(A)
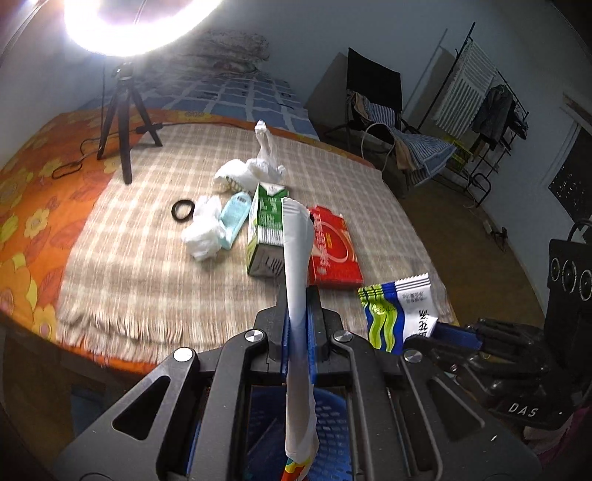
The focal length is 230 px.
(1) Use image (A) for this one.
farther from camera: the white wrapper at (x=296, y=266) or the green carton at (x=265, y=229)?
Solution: the green carton
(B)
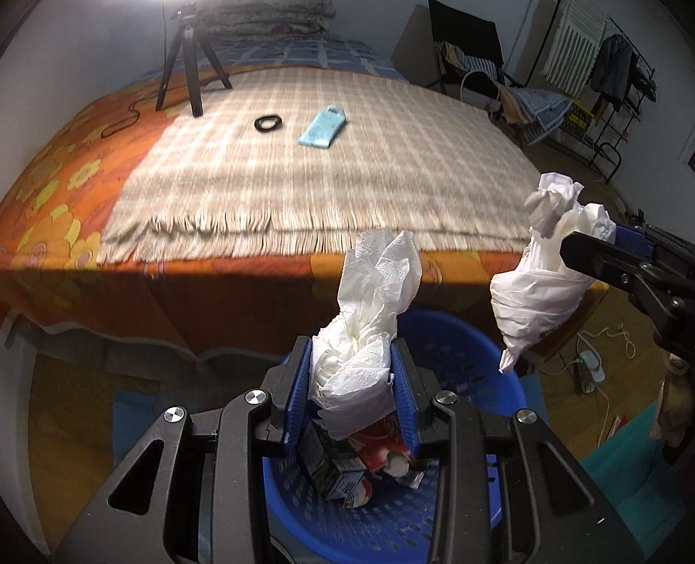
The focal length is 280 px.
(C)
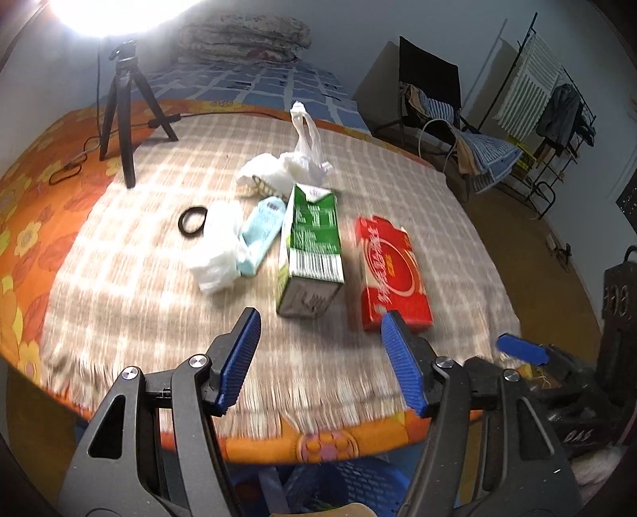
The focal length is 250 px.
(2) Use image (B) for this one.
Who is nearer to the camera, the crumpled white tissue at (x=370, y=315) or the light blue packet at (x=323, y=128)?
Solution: the crumpled white tissue
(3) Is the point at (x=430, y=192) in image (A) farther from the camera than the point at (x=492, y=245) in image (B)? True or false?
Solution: true
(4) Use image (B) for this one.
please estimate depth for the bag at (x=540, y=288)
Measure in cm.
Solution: 12.0 centimeters
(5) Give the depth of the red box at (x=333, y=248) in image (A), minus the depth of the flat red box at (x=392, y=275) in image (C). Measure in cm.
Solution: 7.8 centimeters
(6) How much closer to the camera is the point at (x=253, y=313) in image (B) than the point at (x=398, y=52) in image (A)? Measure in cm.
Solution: 115.1 centimeters
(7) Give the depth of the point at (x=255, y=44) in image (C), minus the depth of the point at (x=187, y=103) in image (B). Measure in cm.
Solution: 55.9 centimeters
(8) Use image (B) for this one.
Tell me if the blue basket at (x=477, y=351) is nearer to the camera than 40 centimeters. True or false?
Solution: true
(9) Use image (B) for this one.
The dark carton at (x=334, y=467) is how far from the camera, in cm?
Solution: 27.7 centimeters
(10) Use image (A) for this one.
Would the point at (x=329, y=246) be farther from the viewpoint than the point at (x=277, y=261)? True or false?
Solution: true
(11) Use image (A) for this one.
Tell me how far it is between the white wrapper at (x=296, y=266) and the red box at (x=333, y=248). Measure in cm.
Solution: 23.2 centimeters
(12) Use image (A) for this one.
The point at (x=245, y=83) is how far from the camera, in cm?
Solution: 107.8 centimeters
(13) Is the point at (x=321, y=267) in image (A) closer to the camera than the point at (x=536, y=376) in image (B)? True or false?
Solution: true
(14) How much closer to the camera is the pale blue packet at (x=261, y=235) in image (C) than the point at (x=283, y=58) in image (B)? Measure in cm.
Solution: 42.8 centimeters
